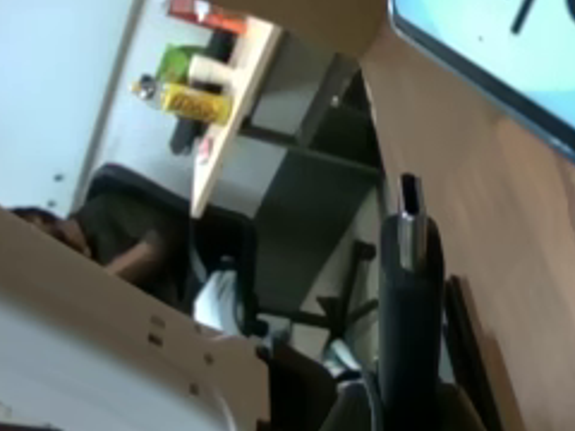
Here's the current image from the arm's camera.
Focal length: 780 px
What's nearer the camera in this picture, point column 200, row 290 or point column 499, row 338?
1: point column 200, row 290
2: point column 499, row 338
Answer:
2
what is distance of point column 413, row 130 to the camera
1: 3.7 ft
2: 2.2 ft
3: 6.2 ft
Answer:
2
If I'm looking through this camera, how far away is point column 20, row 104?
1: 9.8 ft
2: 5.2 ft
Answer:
1
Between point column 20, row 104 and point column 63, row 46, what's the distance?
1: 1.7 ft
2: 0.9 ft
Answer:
2
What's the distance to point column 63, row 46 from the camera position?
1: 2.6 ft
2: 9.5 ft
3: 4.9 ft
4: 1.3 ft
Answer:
2
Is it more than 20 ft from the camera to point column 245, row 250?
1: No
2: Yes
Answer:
1
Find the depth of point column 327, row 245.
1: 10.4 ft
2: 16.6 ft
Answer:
1
